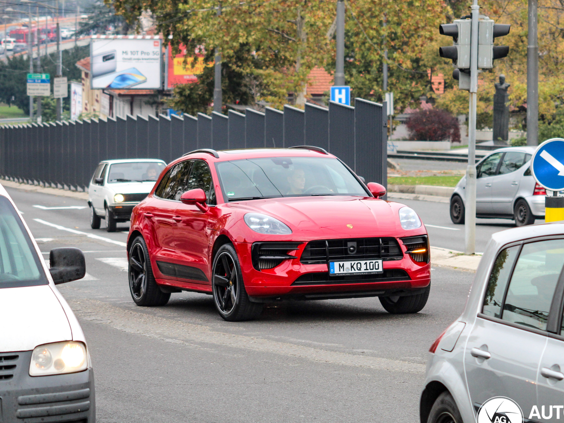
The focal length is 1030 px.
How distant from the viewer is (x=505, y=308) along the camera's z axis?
163 inches

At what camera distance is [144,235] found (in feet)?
37.2

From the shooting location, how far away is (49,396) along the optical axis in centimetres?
434

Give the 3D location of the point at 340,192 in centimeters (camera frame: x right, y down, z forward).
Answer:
(58, -19, 1029)

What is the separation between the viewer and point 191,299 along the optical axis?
12.1 meters

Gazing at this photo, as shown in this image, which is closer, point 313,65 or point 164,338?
point 164,338

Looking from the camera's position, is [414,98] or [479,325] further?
[414,98]

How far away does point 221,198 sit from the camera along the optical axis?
10.1 m

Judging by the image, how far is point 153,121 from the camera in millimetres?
38764

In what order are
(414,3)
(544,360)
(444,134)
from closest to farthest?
(544,360) → (414,3) → (444,134)

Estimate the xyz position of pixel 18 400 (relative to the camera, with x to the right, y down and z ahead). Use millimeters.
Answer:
(-1090, 780, 4273)

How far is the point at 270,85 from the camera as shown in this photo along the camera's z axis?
4874 cm

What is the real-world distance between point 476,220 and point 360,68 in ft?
169

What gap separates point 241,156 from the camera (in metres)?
10.7

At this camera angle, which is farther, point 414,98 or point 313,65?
point 414,98

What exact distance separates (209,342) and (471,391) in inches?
189

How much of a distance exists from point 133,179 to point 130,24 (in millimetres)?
28971

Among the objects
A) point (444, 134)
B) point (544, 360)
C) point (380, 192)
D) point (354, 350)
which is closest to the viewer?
point (544, 360)

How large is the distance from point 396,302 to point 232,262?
173 cm

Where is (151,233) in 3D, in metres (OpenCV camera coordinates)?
(-1.41, 0.24, 11.19)

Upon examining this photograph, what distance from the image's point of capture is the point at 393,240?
9.37 m

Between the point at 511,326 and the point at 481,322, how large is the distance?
0.77 feet

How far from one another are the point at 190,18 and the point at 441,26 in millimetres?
36145
